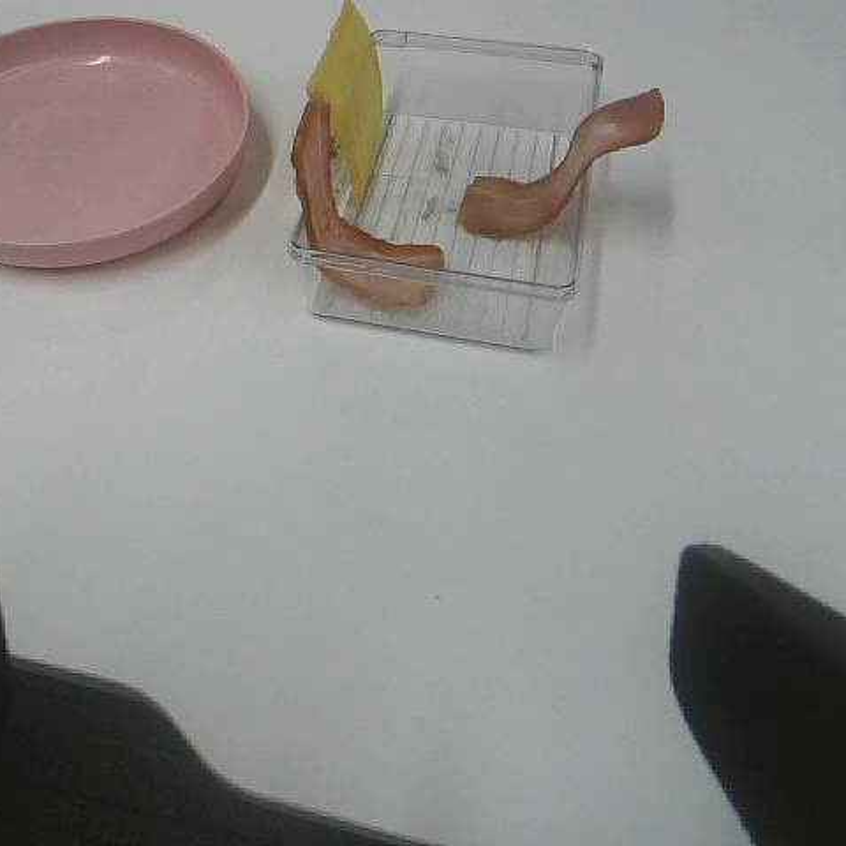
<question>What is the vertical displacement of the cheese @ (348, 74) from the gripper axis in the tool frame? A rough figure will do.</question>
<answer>Up 6 cm</answer>
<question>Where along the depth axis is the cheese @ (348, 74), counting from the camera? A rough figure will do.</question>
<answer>45 cm</answer>
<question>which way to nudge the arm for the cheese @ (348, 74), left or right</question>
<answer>Right</answer>
